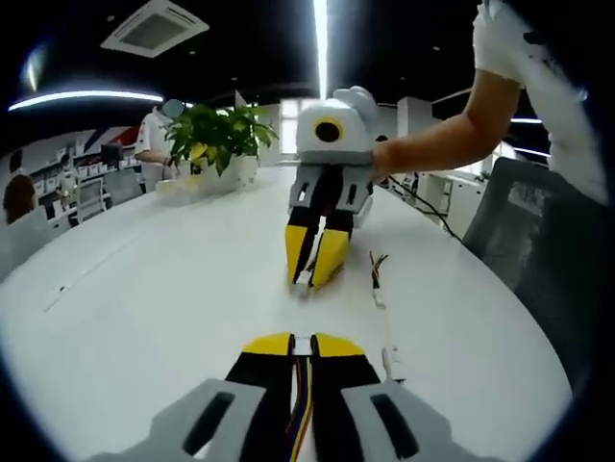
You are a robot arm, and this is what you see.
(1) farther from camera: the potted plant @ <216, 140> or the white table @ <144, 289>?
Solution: The potted plant, I'd say.
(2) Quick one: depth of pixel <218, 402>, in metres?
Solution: About 0.045 m from the camera.
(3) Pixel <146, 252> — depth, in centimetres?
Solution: Approximately 23.5 cm.
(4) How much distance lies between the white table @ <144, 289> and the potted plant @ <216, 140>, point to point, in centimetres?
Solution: Just about 49.3 cm.
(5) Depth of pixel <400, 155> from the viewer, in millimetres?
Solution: 269 mm.
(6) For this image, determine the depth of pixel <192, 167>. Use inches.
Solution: Somewhere near 21.9 in.
